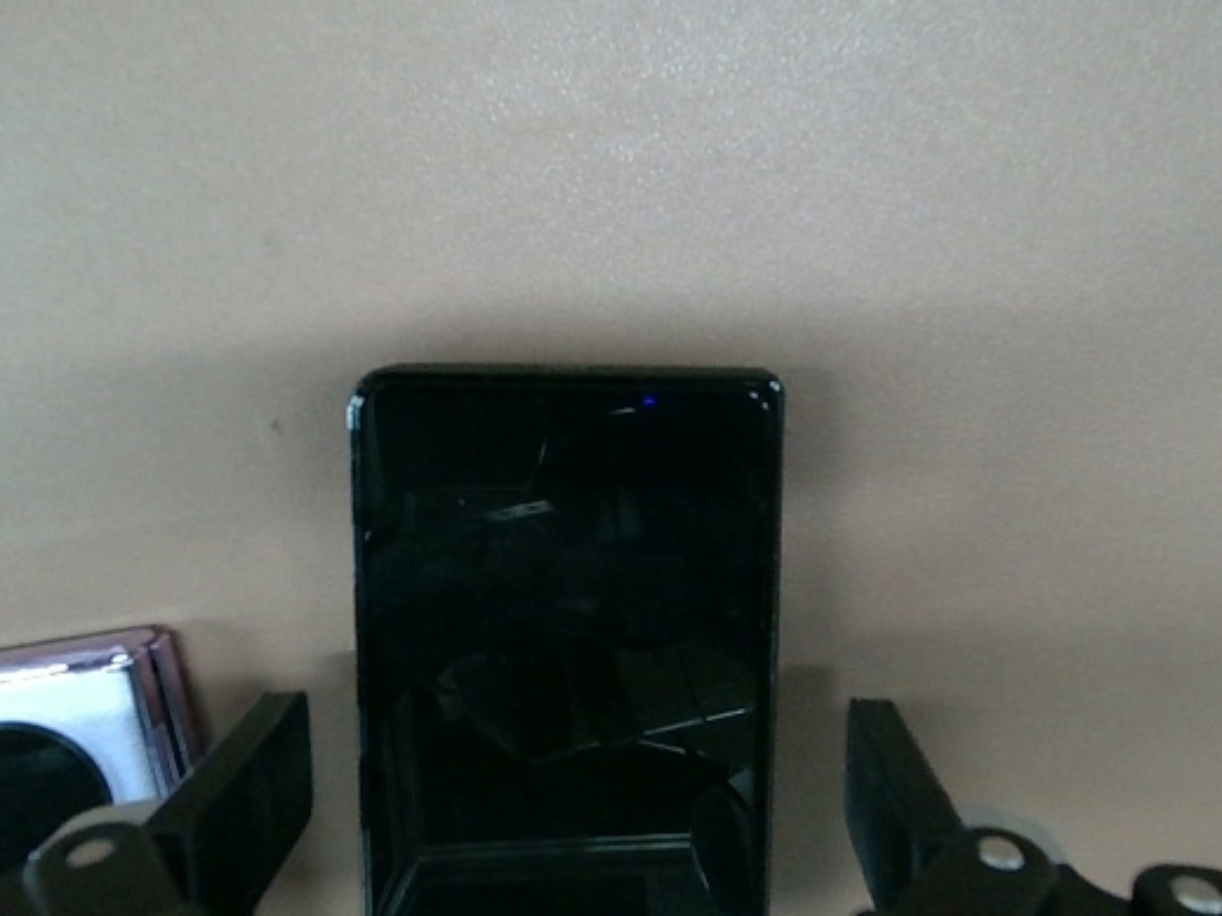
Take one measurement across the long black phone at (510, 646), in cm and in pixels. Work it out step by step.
Actual size ≈ 7.0 cm
Edge pixels: (356, 646), (778, 646)
Apparent size = 778 - 356 = 422 px
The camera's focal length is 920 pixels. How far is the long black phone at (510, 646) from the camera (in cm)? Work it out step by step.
Distance = focal length × actual size / apparent size = 920 × 7.0 / 422 = 15.3 cm
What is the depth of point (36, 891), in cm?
10.0
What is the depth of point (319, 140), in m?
0.15
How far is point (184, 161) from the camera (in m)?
0.15
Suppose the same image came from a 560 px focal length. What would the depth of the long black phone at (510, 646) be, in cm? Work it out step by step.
Distance = focal length × actual size / apparent size = 560 × 7.0 / 422 = 9.3 cm
